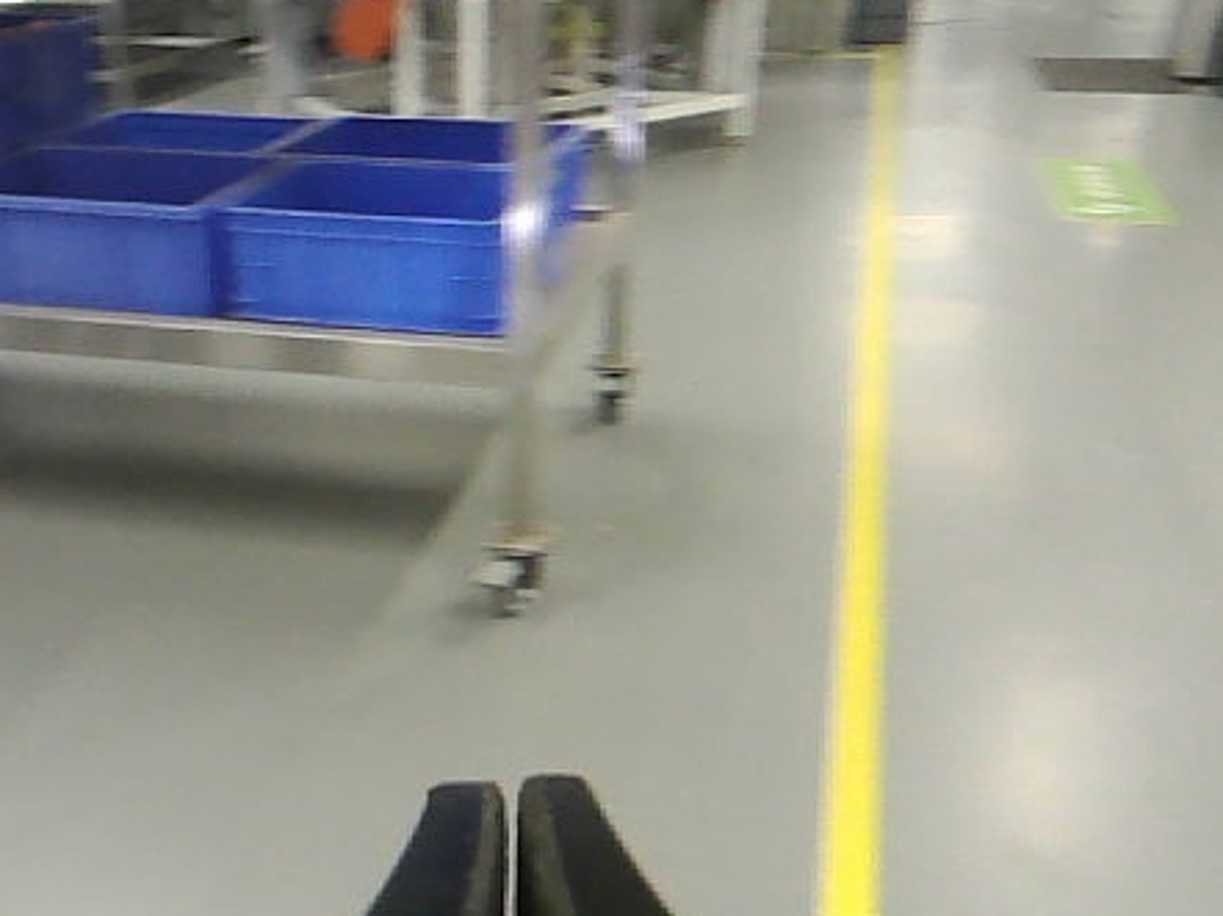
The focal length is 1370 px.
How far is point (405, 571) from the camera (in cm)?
209.4
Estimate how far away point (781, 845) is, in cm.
152.1
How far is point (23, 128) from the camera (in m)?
2.358
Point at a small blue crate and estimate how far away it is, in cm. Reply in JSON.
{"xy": [156, 131], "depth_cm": 249.5}
